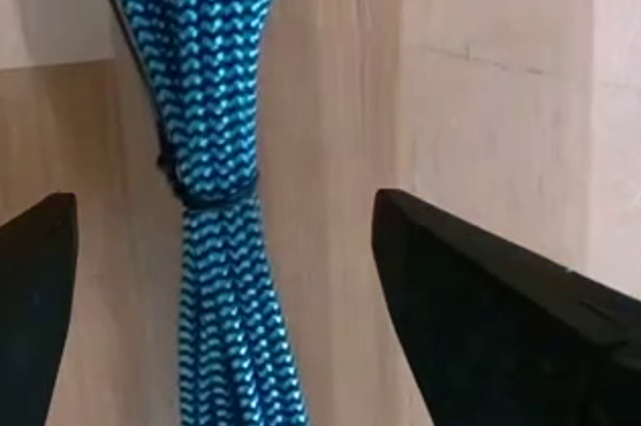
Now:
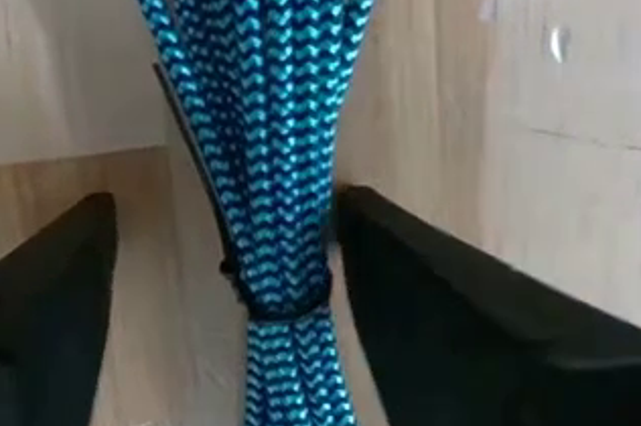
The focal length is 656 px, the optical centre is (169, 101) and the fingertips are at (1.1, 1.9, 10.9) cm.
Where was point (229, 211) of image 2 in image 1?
[165, 109]
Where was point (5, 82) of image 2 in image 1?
out of view
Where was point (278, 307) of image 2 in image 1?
[208, 195]
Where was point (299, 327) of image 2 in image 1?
[227, 215]
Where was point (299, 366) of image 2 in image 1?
[227, 252]
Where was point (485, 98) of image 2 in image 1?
[400, 21]
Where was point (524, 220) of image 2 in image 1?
[436, 135]
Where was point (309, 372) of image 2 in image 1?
[236, 258]
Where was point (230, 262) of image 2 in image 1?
[165, 157]
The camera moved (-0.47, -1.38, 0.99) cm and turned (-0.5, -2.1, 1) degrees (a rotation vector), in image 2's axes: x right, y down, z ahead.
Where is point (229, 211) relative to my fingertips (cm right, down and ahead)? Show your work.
Match in image 1: (165, 109)
Lens distortion: small
Corrected for the turn = (165, 109) rotated by (0.5, 2.1, -1) degrees = (189, 103)
Parallax in y = 103 - 211 = -108 px
Pixels from centre = 103 - 101 = 2 px
Depth = (focal length * move down - pixels from centre * move ahead) / parallax = (656 * (-1.38) - 2 * 0.99) / (-108) = (-905.28 - 1.98) / (-108) = -907.26 / (-108) = 8.4 cm
Right of the camera = (x - centre x) * depth / focal length = (229 - 169) * 8.4 / 656 = 0.8 cm
Down from the camera = (y - centre y) * depth / focal length = (211 - 101) * 8.4 / 656 = 1.4 cm
From the fingertips = (right, down, depth) - fingertips = (0.8, 1.4, 8.4) - (1.1, 1.9, 10.9) = (-0.3, -0.5, -2.5) cm
Would closing now pinch that exact spot? maybe
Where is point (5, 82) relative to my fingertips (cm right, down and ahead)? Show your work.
Match in image 1: out of view, so can't triangulate
Depth by eye ~ 9.2 cm
Right of the camera = (x - centre x) * depth / focal length = (5 - 169) * 9.2 / 656 = -2.3 cm
Down from the camera = (y - centre y) * depth / focal length = (82 - 101) * 9.2 / 656 = -0.3 cm
From the fingertips = (right, down, depth) - fingertips = (-2.3, -0.3, 9.2) - (1.1, 1.9, 10.9) = (-3.4, -2.2, -1.7) cm
Would closing now pinch that exact spot? no
